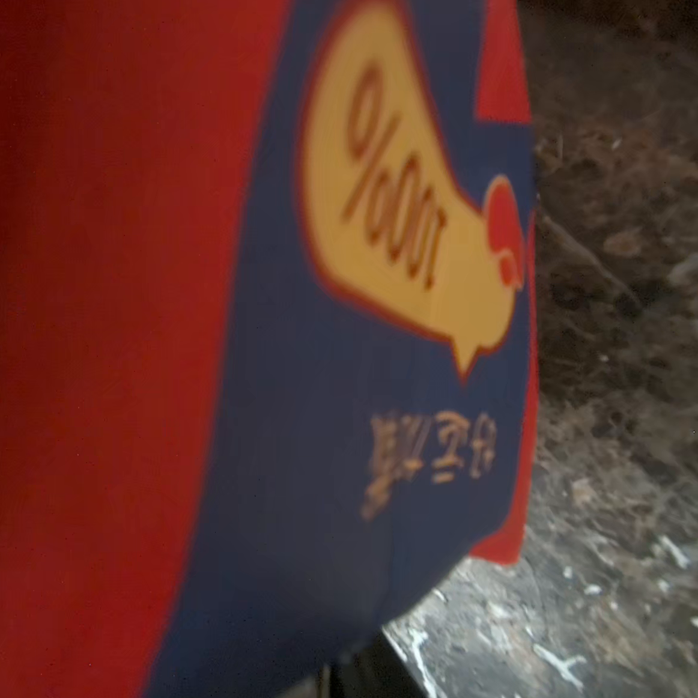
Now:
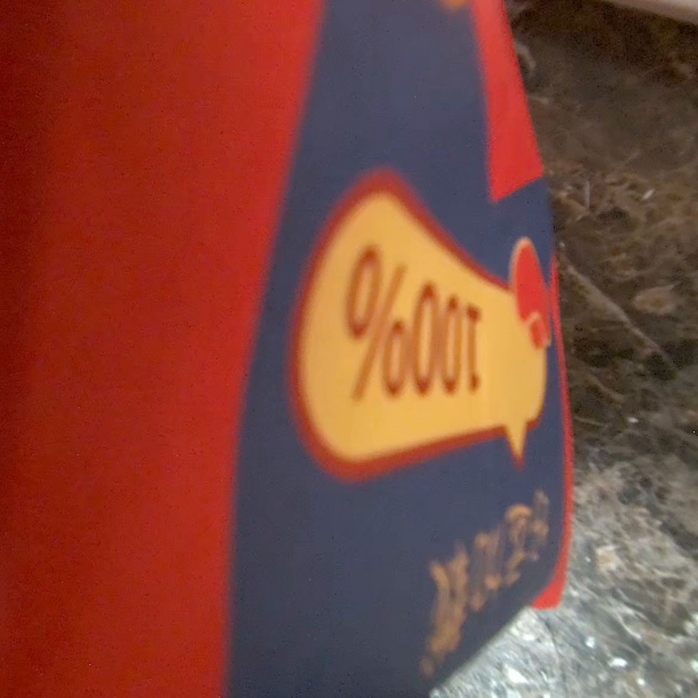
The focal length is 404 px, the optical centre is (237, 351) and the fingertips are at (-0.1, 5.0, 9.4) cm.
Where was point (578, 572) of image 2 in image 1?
[556, 507]
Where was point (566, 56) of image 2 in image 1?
[541, 16]
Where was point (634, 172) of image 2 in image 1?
[602, 124]
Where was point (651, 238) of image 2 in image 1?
[619, 186]
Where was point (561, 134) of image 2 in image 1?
[536, 91]
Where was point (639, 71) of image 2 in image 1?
[607, 28]
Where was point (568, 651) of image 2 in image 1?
[547, 583]
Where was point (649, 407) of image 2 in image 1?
[618, 345]
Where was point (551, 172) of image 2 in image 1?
[531, 121]
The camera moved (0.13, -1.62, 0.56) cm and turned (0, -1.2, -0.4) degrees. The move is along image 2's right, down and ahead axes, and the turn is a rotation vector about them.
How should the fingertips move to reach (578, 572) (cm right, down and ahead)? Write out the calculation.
In image 1: (556, 507)
Lens distortion: small
Without the rotation = (556, 507) rotated by (0, 1.2, 0.4) degrees = (569, 512)
Disparity in y = 512 - 572 = -60 px
Pixels from centre = 512 - 351 = 161 px
Depth = (focal length × move down - pixels from centre × move ahead) / disparity = (404 × (-1.62) - 161 × 0.56) / (-60) = (-654.48 - 90.16) / (-60) = -744.64 / (-60) = 12.4 cm
Right of the camera ≈ 10.5 cm
Down from the camera ≈ 6.4 cm
From the fingertips = (right, down, depth) - fingertips = (10.5, 6.4, 12.4) - (-0.1, 5.0, 9.4) = (10.6, 1.4, 3.0) cm
Is that point where the fingertips would close? no
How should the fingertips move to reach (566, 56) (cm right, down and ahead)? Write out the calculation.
In image 1: (541, 16)
Lens distortion: small, but non-square pixels can throw off triangulation
Depth ≈ 12.0 cm
Right of the camera ≈ 9.8 cm
Down from the camera ≈ -8.3 cm
From the fingertips = (right, down, depth) - fingertips = (9.8, -8.3, 12.0) - (-0.1, 5.0, 9.4) = (9.9, -13.3, 2.6) cm
Is that point where the fingertips would close? no
